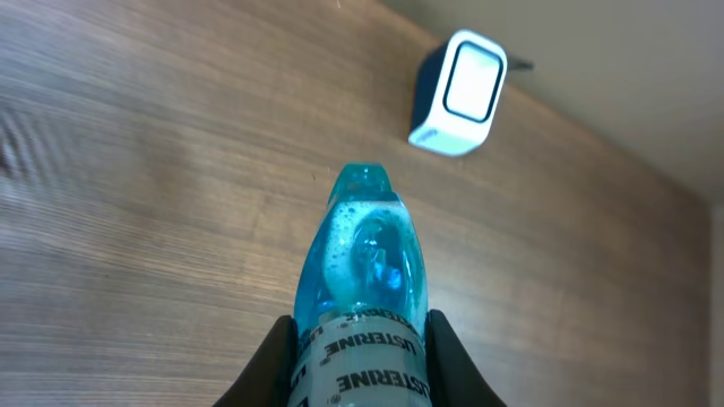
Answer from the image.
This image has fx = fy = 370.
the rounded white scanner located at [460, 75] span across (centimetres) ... 10
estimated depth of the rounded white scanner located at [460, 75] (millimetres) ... 415
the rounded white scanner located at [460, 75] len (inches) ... 6
